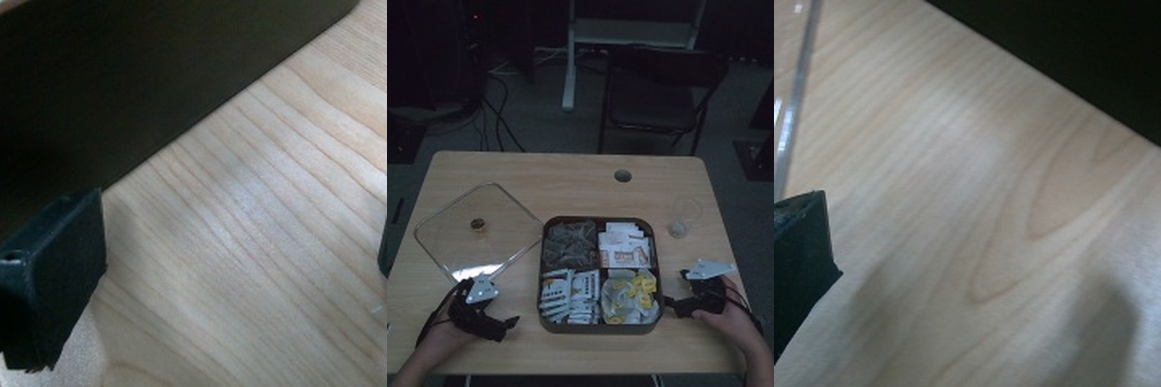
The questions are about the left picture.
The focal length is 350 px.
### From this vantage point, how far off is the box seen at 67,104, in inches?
3.1 inches

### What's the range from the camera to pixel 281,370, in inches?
3.4 inches

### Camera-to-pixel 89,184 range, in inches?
4.1 inches

